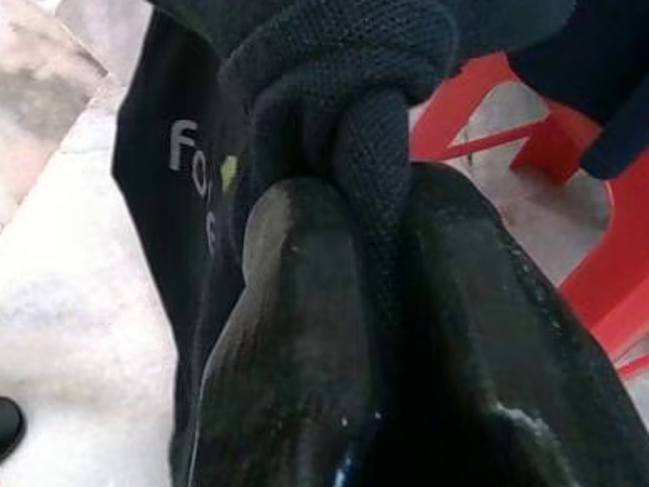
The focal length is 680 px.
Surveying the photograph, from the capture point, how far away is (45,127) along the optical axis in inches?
33.60

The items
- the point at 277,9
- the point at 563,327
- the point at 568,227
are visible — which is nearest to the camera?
the point at 563,327

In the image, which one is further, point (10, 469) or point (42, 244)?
point (42, 244)

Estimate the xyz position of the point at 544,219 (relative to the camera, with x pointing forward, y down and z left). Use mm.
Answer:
(926, -33, -289)

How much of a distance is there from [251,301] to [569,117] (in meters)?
0.453

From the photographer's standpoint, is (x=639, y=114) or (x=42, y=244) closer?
(x=639, y=114)

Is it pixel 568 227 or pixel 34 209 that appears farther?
pixel 568 227

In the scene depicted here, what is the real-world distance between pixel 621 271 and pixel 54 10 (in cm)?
84.4

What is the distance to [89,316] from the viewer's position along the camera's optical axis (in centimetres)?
73.8

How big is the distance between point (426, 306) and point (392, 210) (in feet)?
0.048

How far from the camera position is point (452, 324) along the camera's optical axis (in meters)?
0.062

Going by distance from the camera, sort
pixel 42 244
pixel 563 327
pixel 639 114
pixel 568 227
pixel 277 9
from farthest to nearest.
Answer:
pixel 568 227 → pixel 42 244 → pixel 639 114 → pixel 277 9 → pixel 563 327

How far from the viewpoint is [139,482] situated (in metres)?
0.668

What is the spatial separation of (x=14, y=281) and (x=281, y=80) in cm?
74.7

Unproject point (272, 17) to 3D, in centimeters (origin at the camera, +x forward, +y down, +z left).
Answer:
(8.9, -3.0, 0.7)

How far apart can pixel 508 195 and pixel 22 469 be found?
2.194 ft

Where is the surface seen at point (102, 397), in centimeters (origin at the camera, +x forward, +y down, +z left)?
(70.0, 15.9, 23.0)

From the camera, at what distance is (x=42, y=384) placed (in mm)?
698

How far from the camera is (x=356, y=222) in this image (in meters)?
0.076

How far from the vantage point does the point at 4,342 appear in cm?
71.2

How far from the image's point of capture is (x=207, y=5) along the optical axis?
0.360 feet

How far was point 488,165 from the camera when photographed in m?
0.952

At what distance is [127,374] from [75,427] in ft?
0.234
